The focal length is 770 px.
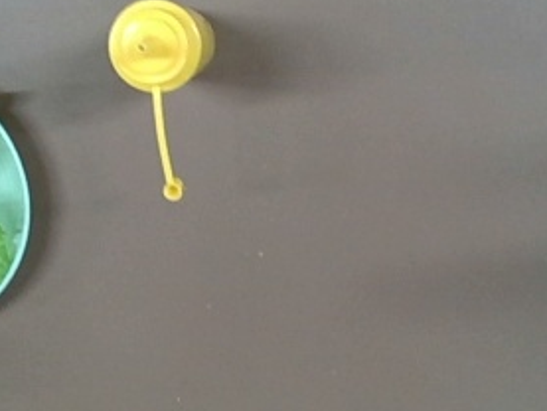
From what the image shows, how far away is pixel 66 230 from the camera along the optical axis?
1.829 feet

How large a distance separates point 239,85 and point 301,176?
78 mm

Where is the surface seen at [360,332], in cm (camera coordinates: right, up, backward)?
(6.5, -9.5, -57.7)

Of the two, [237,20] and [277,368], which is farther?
[277,368]

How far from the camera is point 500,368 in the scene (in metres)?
0.585

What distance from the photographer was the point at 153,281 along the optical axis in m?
0.567

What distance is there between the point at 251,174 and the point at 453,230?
0.152m

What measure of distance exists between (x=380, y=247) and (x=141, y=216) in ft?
0.576

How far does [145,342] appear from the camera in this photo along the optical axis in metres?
0.578

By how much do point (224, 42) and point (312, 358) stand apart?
0.799ft

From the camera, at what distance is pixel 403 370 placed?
0.585 meters

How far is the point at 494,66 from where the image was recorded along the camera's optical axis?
53.3 centimetres

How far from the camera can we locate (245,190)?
0.552 meters

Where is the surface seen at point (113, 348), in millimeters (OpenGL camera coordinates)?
(-122, -108, -579)

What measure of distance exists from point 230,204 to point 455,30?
199mm

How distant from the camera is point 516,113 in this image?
21.28 inches

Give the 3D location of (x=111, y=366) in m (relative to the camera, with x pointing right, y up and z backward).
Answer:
(-0.124, -0.123, -0.582)

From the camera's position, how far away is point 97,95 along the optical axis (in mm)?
535

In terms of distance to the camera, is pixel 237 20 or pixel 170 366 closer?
pixel 237 20

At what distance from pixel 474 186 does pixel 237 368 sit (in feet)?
0.728
